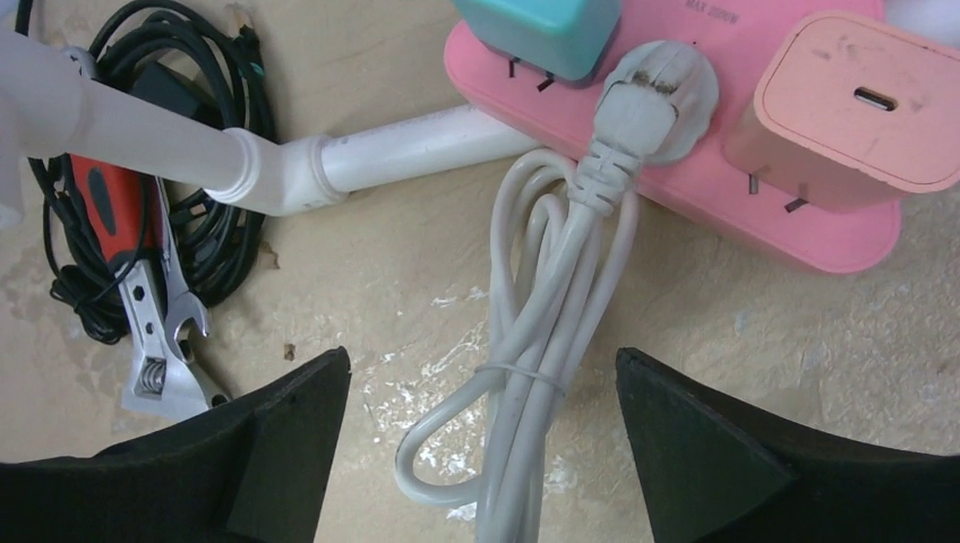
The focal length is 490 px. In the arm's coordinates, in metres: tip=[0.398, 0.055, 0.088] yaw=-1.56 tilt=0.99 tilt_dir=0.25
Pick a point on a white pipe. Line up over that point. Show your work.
White pipe: at (82, 119)
Spot straight below the gripper: (486, 364)
Gap right in the image: about -0.106 m
Gap up in the image: about 0.073 m
Image right, in the arm's axes = (cos(yaw), sin(yaw)) = (cos(-1.56), sin(-1.56)) = (0.011, -1.000)
Image up, in the arm's axes = (-sin(yaw), cos(yaw)) = (1.000, 0.011)
Move = gap right * image right + gap up * image up = -0.106 * (0.011, -1.000) + 0.073 * (1.000, 0.011) = (0.072, 0.107) m
Target = tip + move = (0.398, 0.055) + (0.072, 0.107) = (0.470, 0.162) m
Length of the move = sqrt(0.072^2 + 0.107^2) = 0.129 m
Already lined up (within 0.02 m)? 0.129 >= 0.02, so no
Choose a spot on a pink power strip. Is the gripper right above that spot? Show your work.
Pink power strip: at (831, 242)
Spot straight below the gripper: (486, 364)
Gap right in the image: about 0.096 m
Gap up in the image: about 0.034 m
Image right, in the arm's axes = (cos(yaw), sin(yaw)) = (cos(-1.56), sin(-1.56)) = (0.011, -1.000)
Image up, in the arm's axes = (-sin(yaw), cos(yaw)) = (1.000, 0.011)
Move = gap right * image right + gap up * image up = 0.096 * (0.011, -1.000) + 0.034 * (1.000, 0.011) = (0.035, -0.096) m
Target = tip + move = (0.398, 0.055) + (0.035, -0.096) = (0.433, -0.041) m
Length of the move = sqrt(0.035^2 + (-0.096)^2) = 0.102 m
Lined up (within 0.02 m)? 0.102 >= 0.02, so no
